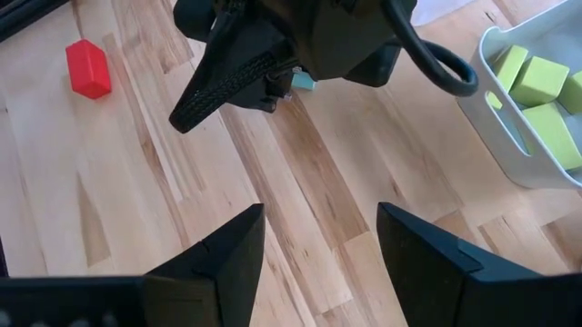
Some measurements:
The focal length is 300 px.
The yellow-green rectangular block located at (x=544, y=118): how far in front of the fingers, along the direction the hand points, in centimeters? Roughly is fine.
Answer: About 16 centimeters.
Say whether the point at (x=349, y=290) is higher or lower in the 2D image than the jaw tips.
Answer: Lower.
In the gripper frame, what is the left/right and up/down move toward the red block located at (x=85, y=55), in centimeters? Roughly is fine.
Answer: 26 centimeters to the left; 5 centimeters up.
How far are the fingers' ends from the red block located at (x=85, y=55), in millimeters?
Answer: About 385 millimeters.
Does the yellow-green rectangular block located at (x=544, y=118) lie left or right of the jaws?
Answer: Right.
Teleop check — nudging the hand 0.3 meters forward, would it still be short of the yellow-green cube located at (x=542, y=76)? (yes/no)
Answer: No.
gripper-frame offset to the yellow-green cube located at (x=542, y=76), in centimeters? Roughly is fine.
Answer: 20 centimeters to the right; 4 centimeters up; 17 centimeters forward.
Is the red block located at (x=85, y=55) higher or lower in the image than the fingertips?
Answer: Higher.
